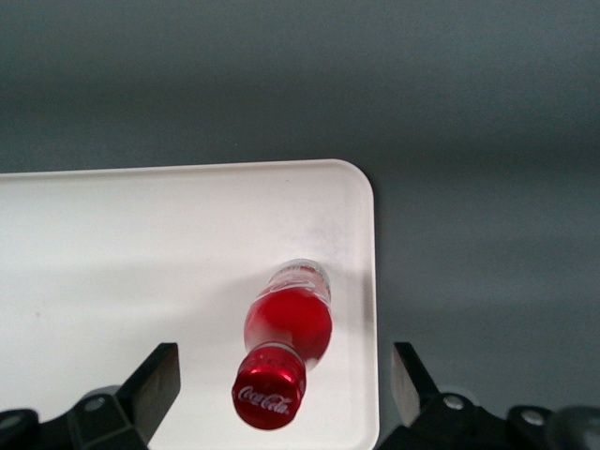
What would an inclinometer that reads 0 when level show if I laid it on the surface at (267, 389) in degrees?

12°

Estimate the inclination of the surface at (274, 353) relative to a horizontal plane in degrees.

81°

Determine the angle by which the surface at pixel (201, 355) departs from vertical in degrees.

90°

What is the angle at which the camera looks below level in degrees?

86°

